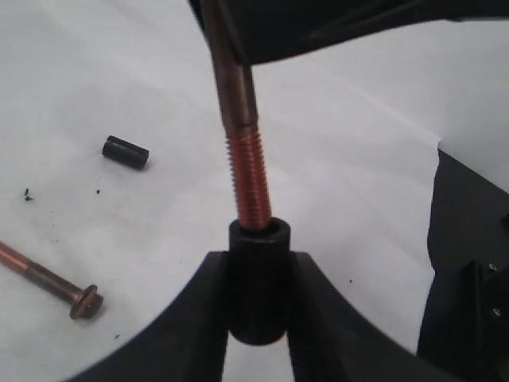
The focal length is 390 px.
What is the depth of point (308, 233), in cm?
36.3
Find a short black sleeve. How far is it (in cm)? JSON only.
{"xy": [259, 297], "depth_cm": 10.5}
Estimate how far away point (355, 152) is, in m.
0.529
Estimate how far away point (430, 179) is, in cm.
55.9
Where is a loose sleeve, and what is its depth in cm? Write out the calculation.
Position in the image: (126, 152)
Endpoints: (104, 144), (146, 161)
Size in pixels = √((146 - 104)² + (161 - 144)²) = 45 px
True size ≈ 3.6 cm
Depth = focal length × true size / size in pixels = 390 × 3.6 / 45 = 31.2 cm
